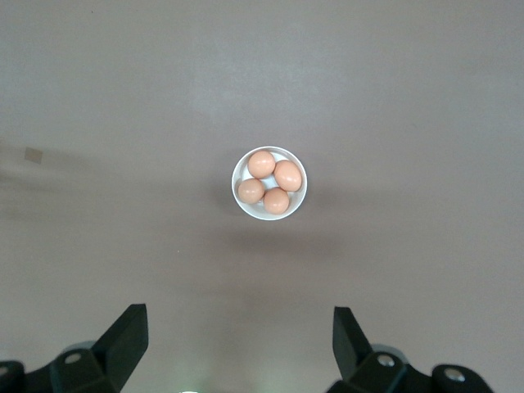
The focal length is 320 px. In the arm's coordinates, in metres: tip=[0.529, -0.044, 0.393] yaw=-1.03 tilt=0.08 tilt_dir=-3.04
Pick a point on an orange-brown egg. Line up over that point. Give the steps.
Orange-brown egg: pixel (288, 176)
Spot straight below the gripper: (262, 193)
Gap right in the image: about 0.040 m
Gap up in the image: about 0.028 m
Image right, in the arm's axes = (cos(yaw), sin(yaw)) = (cos(-1.03), sin(-1.03)) = (0.515, -0.857)
Image up, in the arm's axes = (-sin(yaw), cos(yaw)) = (0.857, 0.515)
Move = gap right * image right + gap up * image up = 0.040 * (0.515, -0.857) + 0.028 * (0.857, 0.515) = (0.045, -0.020) m
Goal = tip + move = (0.529, -0.044) + (0.045, -0.020) = (0.574, -0.064) m
Length of the move = sqrt(0.045^2 + (-0.020)^2) = 0.049 m
Lined up already (within 0.02 m)? 0.049 >= 0.02, so no
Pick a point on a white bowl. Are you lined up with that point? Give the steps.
White bowl: pixel (255, 210)
Spot straight below the gripper: (262, 193)
Gap right in the image: about -0.012 m
Gap up in the image: about -0.029 m
Image right, in the arm's axes = (cos(yaw), sin(yaw)) = (cos(-1.03), sin(-1.03)) = (0.515, -0.857)
Image up, in the arm's axes = (-sin(yaw), cos(yaw)) = (0.857, 0.515)
Move = gap right * image right + gap up * image up = -0.012 * (0.515, -0.857) + (-0.029) * (0.857, 0.515) = (-0.031, -0.005) m
Goal = tip + move = (0.529, -0.044) + (-0.031, -0.005) = (0.498, -0.049) m
Length of the move = sqrt((-0.031)^2 + (-0.005)^2) = 0.031 m
Lined up (within 0.02 m)? 0.031 >= 0.02, so no
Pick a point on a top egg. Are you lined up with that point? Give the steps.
Top egg: pixel (260, 164)
Spot straight below the gripper: (262, 193)
Gap right in the image: about -0.003 m
Gap up in the image: about 0.048 m
Image right, in the arm's axes = (cos(yaw), sin(yaw)) = (cos(-1.03), sin(-1.03)) = (0.515, -0.857)
Image up, in the arm's axes = (-sin(yaw), cos(yaw)) = (0.857, 0.515)
Move = gap right * image right + gap up * image up = -0.003 * (0.515, -0.857) + 0.048 * (0.857, 0.515) = (0.040, 0.027) m
Goal = tip + move = (0.529, -0.044) + (0.040, 0.027) = (0.569, -0.017) m
Length of the move = sqrt(0.040^2 + 0.027^2) = 0.048 m
Lined up (within 0.02 m)? 0.048 >= 0.02, so no
